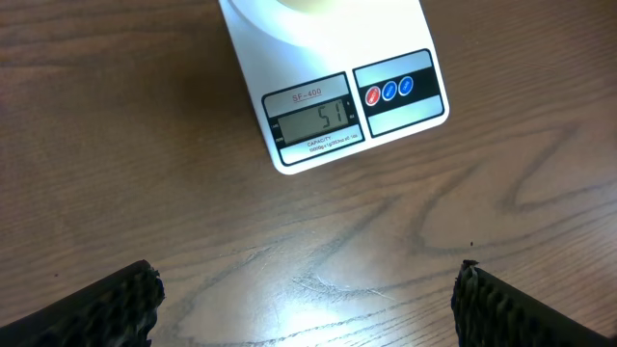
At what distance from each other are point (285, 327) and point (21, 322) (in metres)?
0.213

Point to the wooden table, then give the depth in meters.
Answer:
[117, 145], 0.233 meters

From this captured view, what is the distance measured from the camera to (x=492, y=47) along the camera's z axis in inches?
11.13

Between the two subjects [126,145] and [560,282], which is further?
[560,282]

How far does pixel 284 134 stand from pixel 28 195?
190mm

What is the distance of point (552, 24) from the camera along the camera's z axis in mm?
293

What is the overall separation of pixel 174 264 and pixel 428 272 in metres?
0.207

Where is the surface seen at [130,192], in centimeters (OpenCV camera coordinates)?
(-13.5, 1.4, 23.4)

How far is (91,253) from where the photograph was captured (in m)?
0.228

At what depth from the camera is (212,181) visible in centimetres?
24.3

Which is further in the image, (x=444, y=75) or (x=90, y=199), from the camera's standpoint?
(x=444, y=75)

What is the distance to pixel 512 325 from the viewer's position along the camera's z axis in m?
0.073

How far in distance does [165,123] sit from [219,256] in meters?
0.110

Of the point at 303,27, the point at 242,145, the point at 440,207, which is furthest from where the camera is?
the point at 440,207

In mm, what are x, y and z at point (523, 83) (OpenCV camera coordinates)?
(197, -84, 286)

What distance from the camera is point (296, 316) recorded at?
24.9 centimetres

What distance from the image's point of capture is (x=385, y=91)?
0.806 ft

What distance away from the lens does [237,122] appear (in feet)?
0.810
